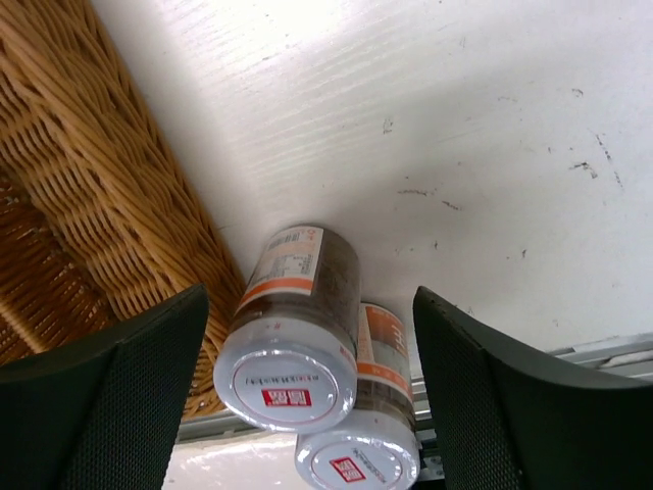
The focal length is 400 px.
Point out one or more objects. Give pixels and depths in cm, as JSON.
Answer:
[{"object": "white-lidded jars", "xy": [294, 331], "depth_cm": 15.6}]

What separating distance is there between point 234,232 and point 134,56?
10.3 cm

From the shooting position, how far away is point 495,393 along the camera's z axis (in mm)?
76

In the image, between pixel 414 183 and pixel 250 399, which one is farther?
pixel 414 183

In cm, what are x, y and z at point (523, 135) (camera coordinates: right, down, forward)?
(9.7, -5.7, 19.5)

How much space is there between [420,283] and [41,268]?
223 mm

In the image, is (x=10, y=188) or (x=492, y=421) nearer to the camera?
(x=492, y=421)

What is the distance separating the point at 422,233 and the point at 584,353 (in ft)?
0.483

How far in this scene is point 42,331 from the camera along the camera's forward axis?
21.8cm

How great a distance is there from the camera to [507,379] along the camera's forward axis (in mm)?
71

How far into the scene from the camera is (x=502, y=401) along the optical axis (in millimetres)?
73

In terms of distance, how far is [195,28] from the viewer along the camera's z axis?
183 millimetres

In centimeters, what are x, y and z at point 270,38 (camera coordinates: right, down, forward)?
(-2.6, -9.8, 18.2)

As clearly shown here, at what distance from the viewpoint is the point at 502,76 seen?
0.598ft

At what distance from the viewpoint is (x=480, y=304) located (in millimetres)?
252

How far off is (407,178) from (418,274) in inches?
2.47

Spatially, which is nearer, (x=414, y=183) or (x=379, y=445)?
(x=379, y=445)

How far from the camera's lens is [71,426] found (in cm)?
7.1
